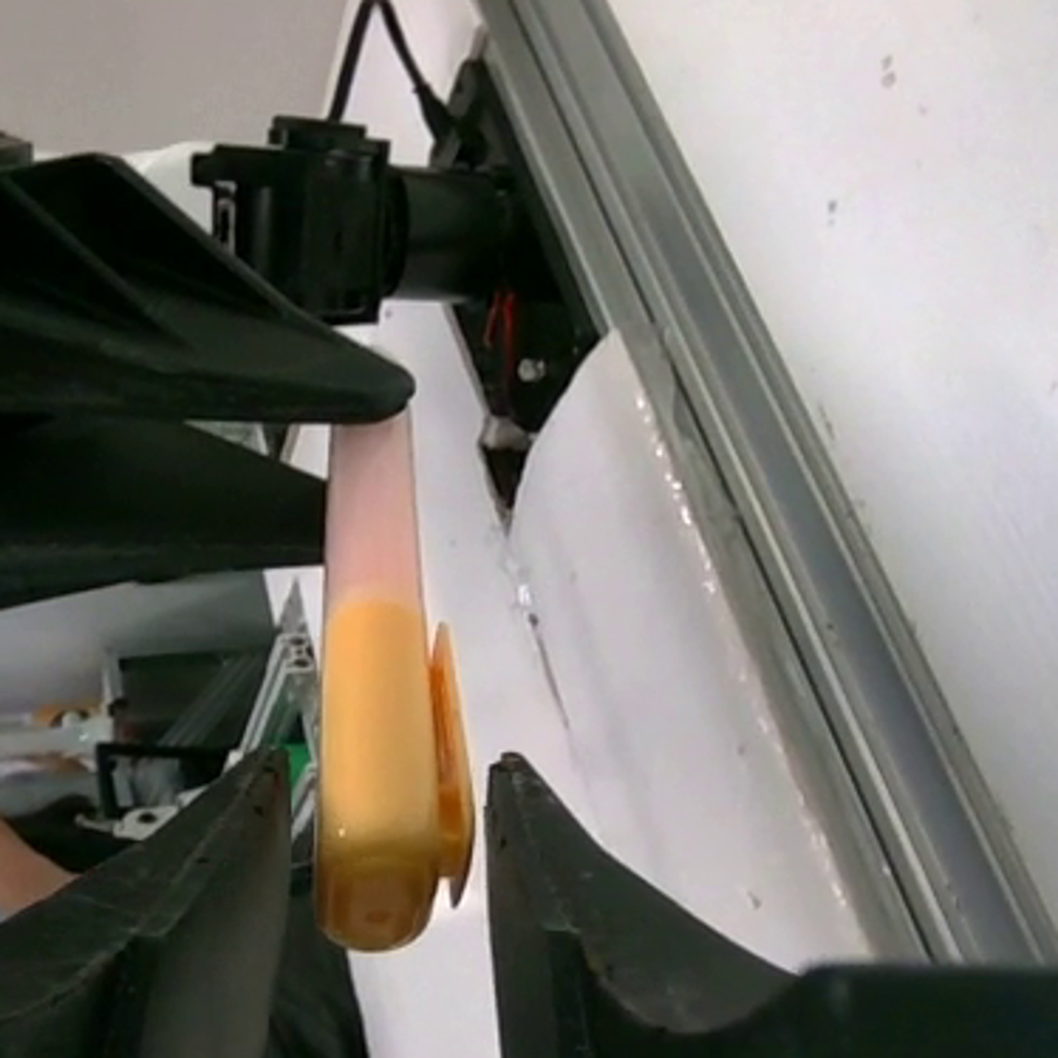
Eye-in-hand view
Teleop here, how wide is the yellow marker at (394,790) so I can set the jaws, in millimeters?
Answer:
Somewhere near 17 mm.
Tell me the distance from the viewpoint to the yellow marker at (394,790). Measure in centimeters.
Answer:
Estimated at 12.4 cm.
